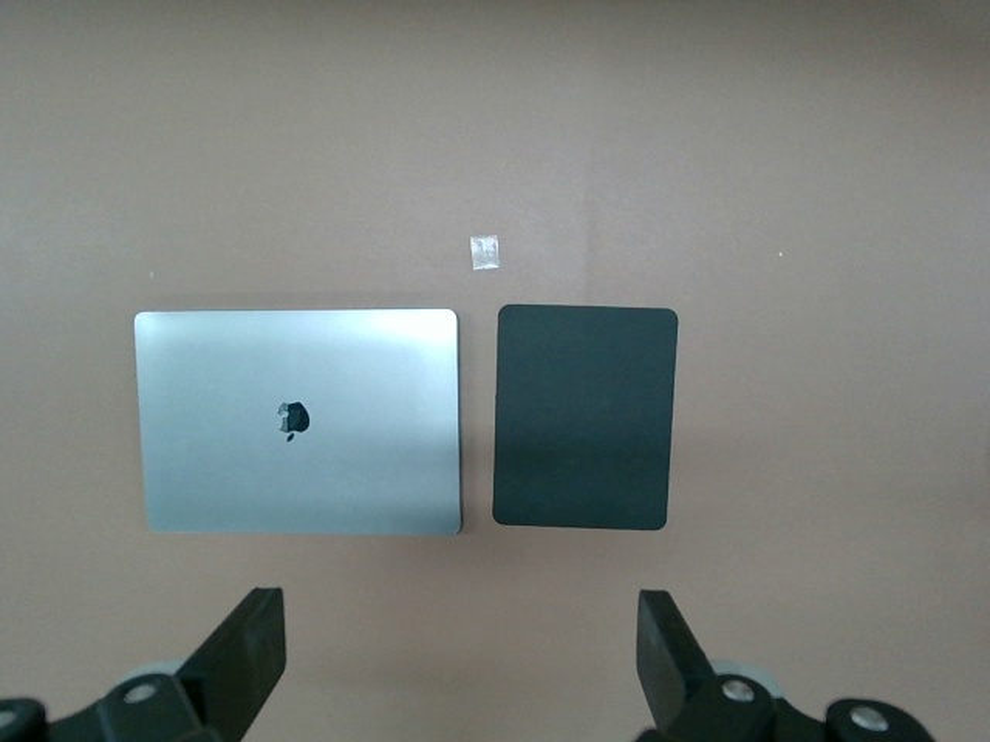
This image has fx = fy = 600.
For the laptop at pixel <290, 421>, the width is 0.211 meters.
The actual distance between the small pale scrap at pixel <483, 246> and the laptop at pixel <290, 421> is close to 0.243 meters.
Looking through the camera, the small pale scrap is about 0.545 meters away.
